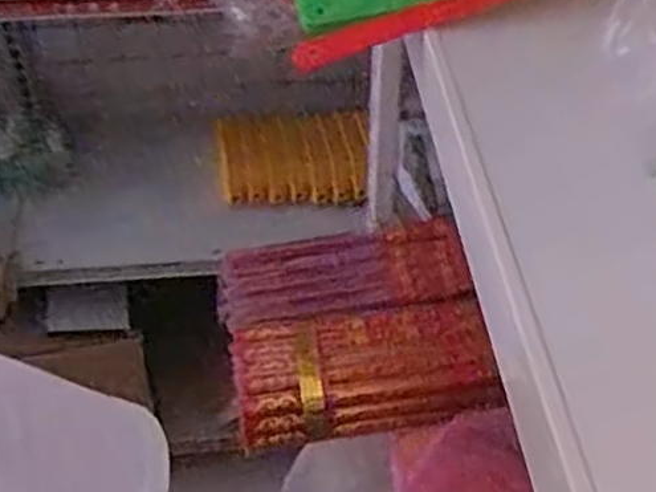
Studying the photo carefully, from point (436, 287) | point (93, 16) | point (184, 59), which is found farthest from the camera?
point (184, 59)

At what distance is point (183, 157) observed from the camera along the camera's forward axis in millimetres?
1356

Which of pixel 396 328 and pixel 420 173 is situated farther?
pixel 420 173

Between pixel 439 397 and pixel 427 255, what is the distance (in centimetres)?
16.1

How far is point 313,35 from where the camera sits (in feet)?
2.041

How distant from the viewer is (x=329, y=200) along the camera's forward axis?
1.320 m

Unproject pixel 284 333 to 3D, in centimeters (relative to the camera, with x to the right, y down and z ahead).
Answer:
(-3.9, 8.0, 80.4)

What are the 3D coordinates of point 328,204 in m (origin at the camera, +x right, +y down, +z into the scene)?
(0.000, -0.062, 1.322)

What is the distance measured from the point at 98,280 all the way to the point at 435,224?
0.631 meters

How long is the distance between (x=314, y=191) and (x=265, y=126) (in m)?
0.122

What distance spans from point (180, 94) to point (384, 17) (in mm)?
754

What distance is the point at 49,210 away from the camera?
1347mm

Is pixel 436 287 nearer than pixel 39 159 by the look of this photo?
Yes

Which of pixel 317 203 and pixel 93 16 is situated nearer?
pixel 93 16

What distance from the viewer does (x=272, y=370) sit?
30.45 inches

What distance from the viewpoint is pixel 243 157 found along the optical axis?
1331 millimetres

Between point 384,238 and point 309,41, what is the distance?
29.7 cm

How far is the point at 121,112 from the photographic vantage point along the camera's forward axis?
134.3 cm

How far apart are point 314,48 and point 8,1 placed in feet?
1.977

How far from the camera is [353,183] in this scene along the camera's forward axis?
130.1 cm

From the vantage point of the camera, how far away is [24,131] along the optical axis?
134.1 cm

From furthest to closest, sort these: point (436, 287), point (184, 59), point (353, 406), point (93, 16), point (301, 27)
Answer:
point (184, 59)
point (93, 16)
point (436, 287)
point (353, 406)
point (301, 27)

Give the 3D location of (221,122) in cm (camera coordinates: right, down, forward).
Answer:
(-15.9, -18.6, 133.3)
